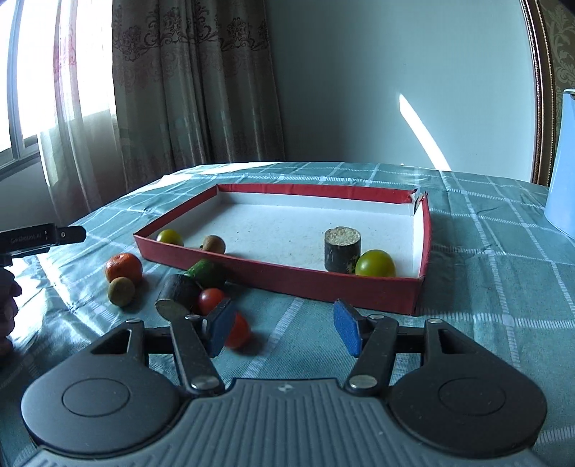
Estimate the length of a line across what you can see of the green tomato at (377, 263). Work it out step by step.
Physical size ~ 3.1 cm
Edge pixels: (356, 263), (394, 263)
Size in pixels = 394 - 356 = 38 px
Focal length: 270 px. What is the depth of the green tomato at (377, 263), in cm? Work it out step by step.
Distance = focal length * physical size / size in pixels = 270 * 3.1 / 38 = 22.0 cm
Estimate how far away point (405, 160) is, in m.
1.037
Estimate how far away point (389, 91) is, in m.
0.941
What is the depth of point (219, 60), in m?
0.961
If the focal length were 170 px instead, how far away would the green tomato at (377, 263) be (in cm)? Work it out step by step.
Distance = focal length * physical size / size in pixels = 170 * 3.1 / 38 = 13.9 cm
